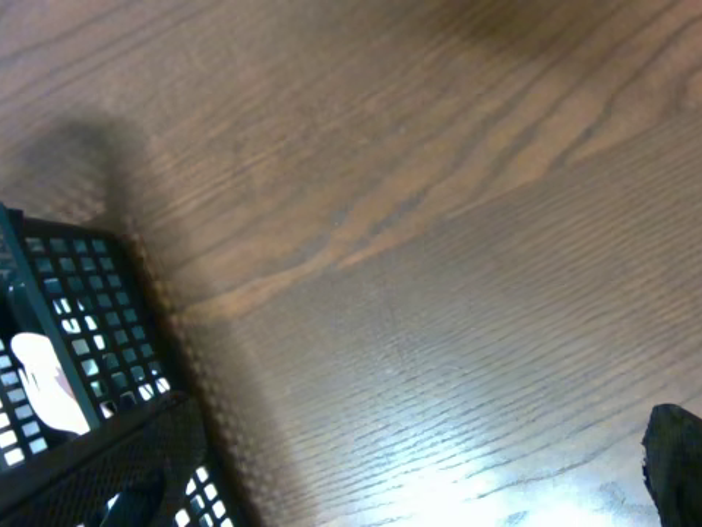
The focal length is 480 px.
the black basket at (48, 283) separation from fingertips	25.6 cm
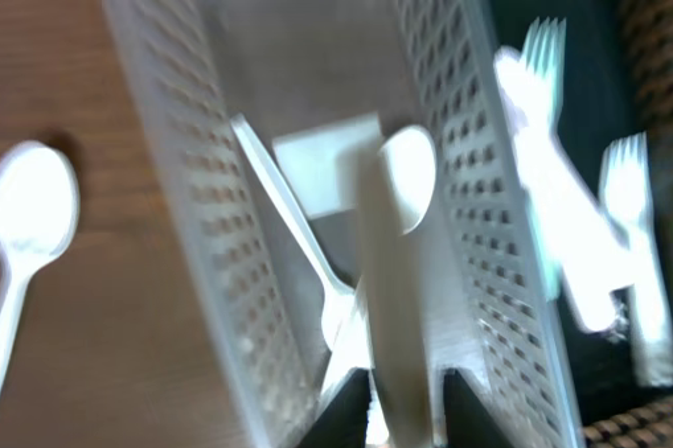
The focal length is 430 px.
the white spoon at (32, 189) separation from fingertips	22.4 cm
